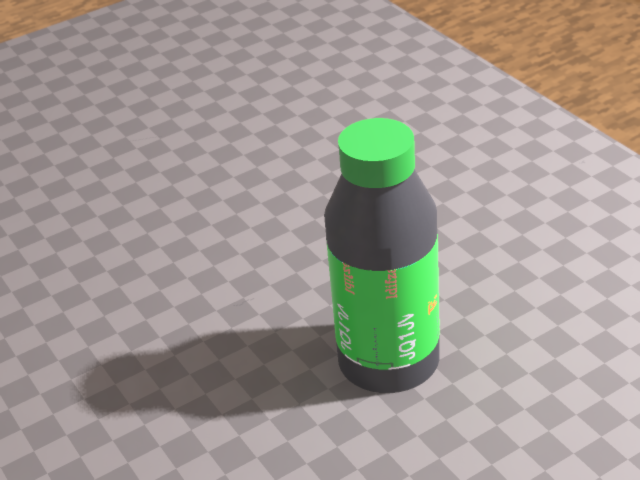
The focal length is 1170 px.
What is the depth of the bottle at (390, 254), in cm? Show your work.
True size: about 4.5 cm
Endpoints: (328, 257), (437, 253)
Size in the image = sqrt((437 - 328)^2 + (257 - 253)^2) = 109 px
Depth = focal length * true size / size in the image = 1170 * 4.5 / 109 = 48.3 cm
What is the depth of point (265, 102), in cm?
71.3
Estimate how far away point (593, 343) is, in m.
0.531
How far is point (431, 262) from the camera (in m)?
0.484
